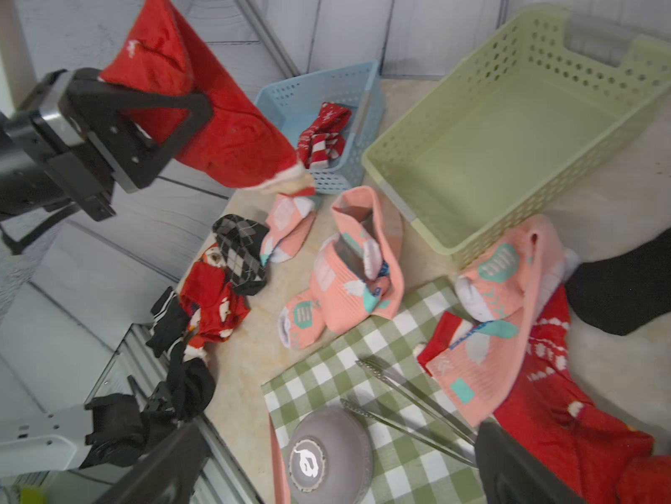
Which is nearer in depth, the spot at pixel (333, 346) or the spot at pixel (541, 390)? Tell me briefly. Pretty sure it's the spot at pixel (541, 390).
Quick sanity check: the spot at pixel (399, 187) more than 0.8 metres out from the camera? True or false? False.
Along the viewing direction, how far away is the spot at pixel (477, 310)? No need to be exact. Tell me briefly. 0.32 metres, roughly.
Work out whether the spot at pixel (270, 328) or the spot at pixel (553, 470) is the more distant one. Tell me briefly. The spot at pixel (270, 328) lies farther out.
What's the depth of the spot at pixel (531, 351) in this frame? No need to be exact. Tell me briefly. 0.30 metres from the camera.
What is the distance between the spot at pixel (531, 351) and the spot at pixel (270, 328), measured point to point? No need to be exact. Tell me briefly. I get 0.38 metres.
